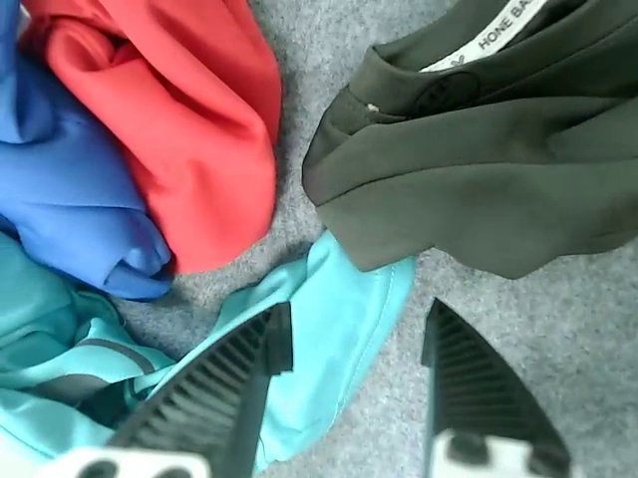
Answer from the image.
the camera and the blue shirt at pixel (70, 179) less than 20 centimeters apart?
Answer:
yes
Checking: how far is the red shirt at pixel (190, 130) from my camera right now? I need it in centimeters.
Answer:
14.2 centimeters
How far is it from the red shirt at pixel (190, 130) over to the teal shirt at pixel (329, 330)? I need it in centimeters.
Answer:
9.7 centimeters
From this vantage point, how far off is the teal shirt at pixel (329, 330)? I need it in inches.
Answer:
7.4 inches
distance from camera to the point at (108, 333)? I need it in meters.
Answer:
0.192 meters
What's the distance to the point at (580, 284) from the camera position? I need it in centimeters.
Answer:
20.2 centimeters
